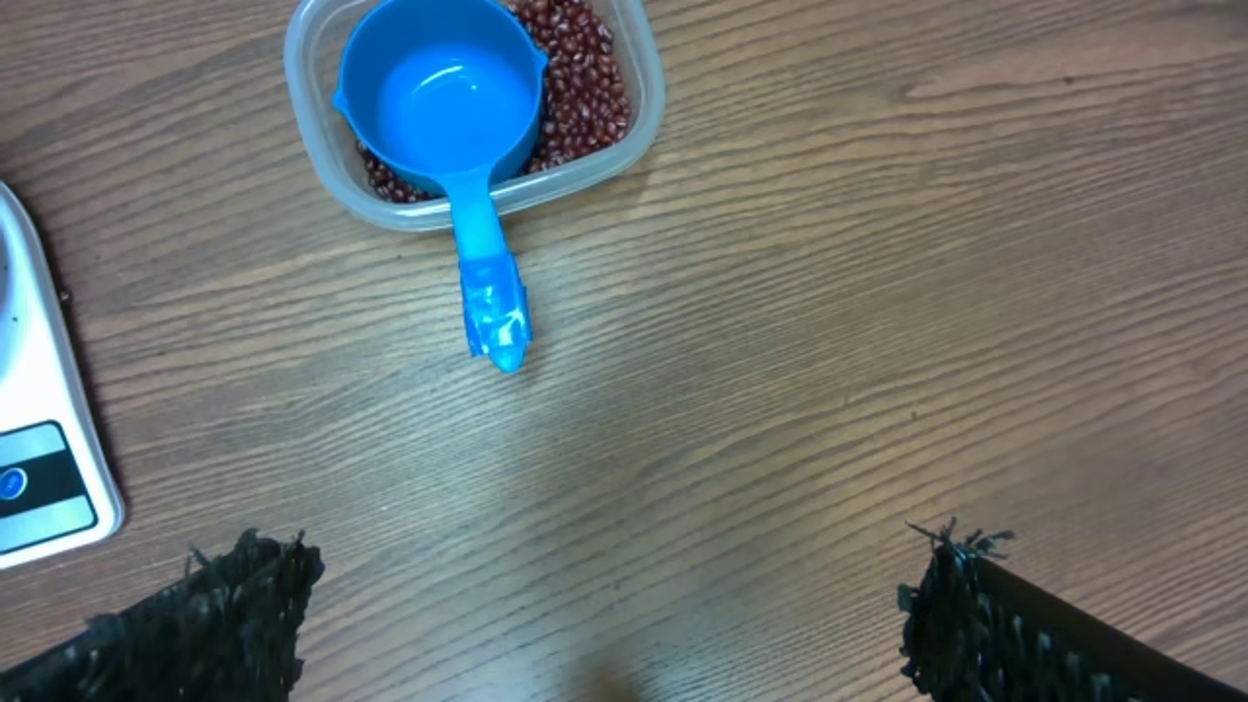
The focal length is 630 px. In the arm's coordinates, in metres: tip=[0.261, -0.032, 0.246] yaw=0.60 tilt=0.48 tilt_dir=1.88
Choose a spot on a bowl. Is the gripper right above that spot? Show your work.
Bowl: at (301, 55)
Spot straight below the gripper: (550, 424)
Error right in the picture ≈ -0.112 m
Error up in the picture ≈ 0.165 m
Picture right, in the arm's axes = (cos(yaw), sin(yaw)) = (cos(0.60), sin(0.60)) = (0.825, 0.565)
Picture up, in the arm's axes = (-sin(yaw), cos(yaw)) = (-0.565, 0.825)
Move = error right × picture right + error up × picture up = -0.112 × (0.825, 0.565) + 0.165 × (-0.565, 0.825) = (-0.186, 0.073) m
Goal = tip + move = (0.261, -0.032) + (-0.186, 0.073) = (0.075, 0.041) m
Distance to move = √((-0.186)² + 0.073²) = 0.200 m
Lined up (within 0.02 m)? 0.200 ≥ 0.02, so no
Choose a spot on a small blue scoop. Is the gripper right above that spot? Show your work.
Small blue scoop: at (443, 61)
Spot straight below the gripper: (550, 424)
Error right in the picture ≈ -0.058 m
Error up in the picture ≈ 0.186 m
Picture right, in the arm's axes = (cos(yaw), sin(yaw)) = (cos(0.60), sin(0.60)) = (0.825, 0.565)
Picture up, in the arm's axes = (-sin(yaw), cos(yaw)) = (-0.565, 0.825)
Move = error right × picture right + error up × picture up = -0.058 × (0.825, 0.565) + 0.186 × (-0.565, 0.825) = (-0.153, 0.121) m
Goal = tip + move = (0.261, -0.032) + (-0.153, 0.121) = (0.108, 0.089) m
Distance to move = √((-0.153)² + 0.121²) = 0.195 m
Lined up (within 0.02 m)? 0.195 ≥ 0.02, so no
